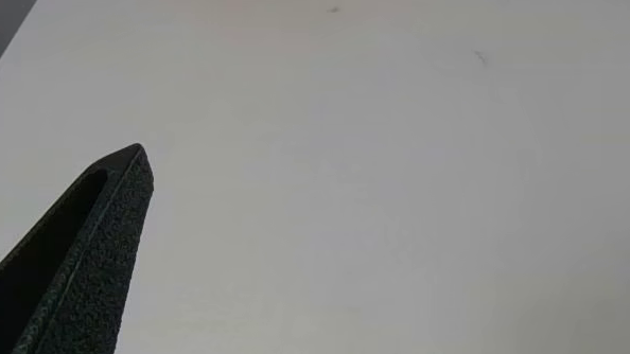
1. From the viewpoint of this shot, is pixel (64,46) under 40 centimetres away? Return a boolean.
false
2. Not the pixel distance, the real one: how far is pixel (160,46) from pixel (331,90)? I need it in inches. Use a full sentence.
In the real scene, pixel (160,46) and pixel (331,90) are separated by 5.5 inches, point to point.
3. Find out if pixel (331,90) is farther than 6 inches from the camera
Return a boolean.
true
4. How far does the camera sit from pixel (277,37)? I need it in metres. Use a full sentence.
In camera coordinates, pixel (277,37) has a depth of 0.424 metres.
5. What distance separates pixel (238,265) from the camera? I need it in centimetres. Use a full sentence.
From the viewpoint of this photo, pixel (238,265) is 29.8 centimetres away.
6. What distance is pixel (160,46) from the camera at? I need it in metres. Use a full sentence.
The estimated depth of pixel (160,46) from the camera is 0.450 metres.
